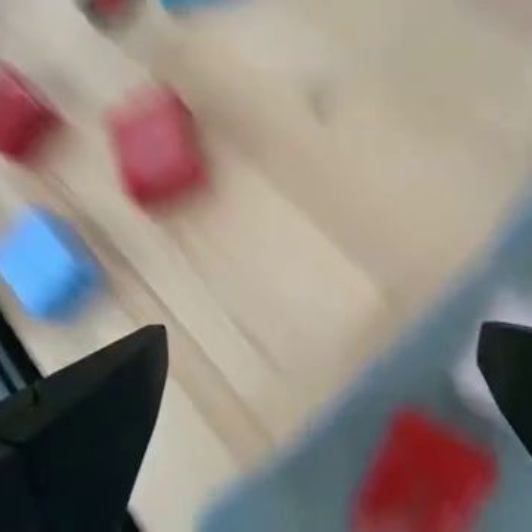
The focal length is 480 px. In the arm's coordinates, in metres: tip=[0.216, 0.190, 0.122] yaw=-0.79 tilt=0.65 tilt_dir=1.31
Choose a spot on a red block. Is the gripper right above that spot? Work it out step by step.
Red block: pixel (423, 470)
Where the gripper would land: (408, 353)
Offset right in the image: about 0.007 m
Offset up in the image: about -0.050 m
Image right, in the arm's axes = (cos(yaw), sin(yaw)) = (cos(-0.79), sin(-0.79)) = (0.704, -0.710)
Image up, in the arm's axes = (-sin(yaw), cos(yaw)) = (0.710, 0.704)
Move = offset right * image right + offset up * image up = 0.007 * (0.704, -0.710) + (-0.050) * (0.710, 0.704) = (-0.031, -0.040) m
Target = tip + move = (0.216, 0.190) + (-0.031, -0.040) = (0.185, 0.150) m
Length of the move = sqrt((-0.031)^2 + (-0.040)^2) = 0.051 m
Lined up (within 0.02 m)? 0.051 >= 0.02, so no
